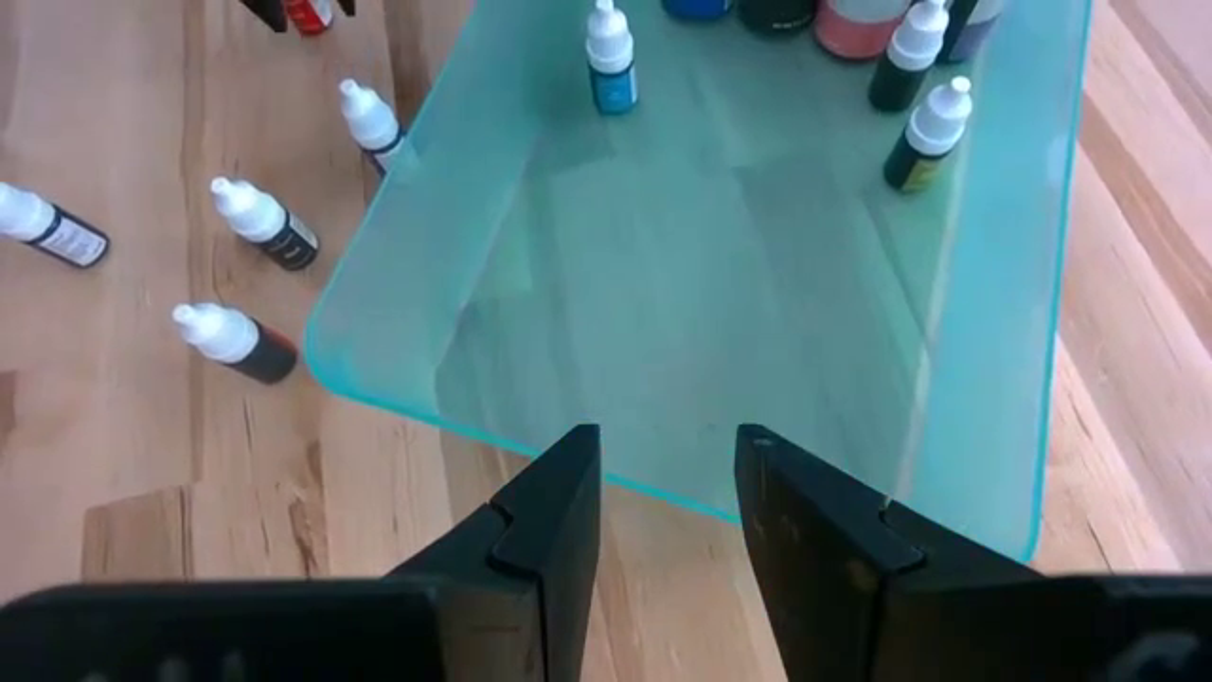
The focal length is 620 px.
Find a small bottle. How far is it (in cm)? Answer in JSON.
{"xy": [262, 220], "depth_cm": 22.1}
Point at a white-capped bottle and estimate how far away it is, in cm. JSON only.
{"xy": [375, 131], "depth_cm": 23.2}
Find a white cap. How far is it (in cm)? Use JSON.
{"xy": [608, 44], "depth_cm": 23.1}
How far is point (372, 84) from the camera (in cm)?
28.0
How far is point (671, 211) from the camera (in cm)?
24.7
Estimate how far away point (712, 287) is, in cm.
23.5
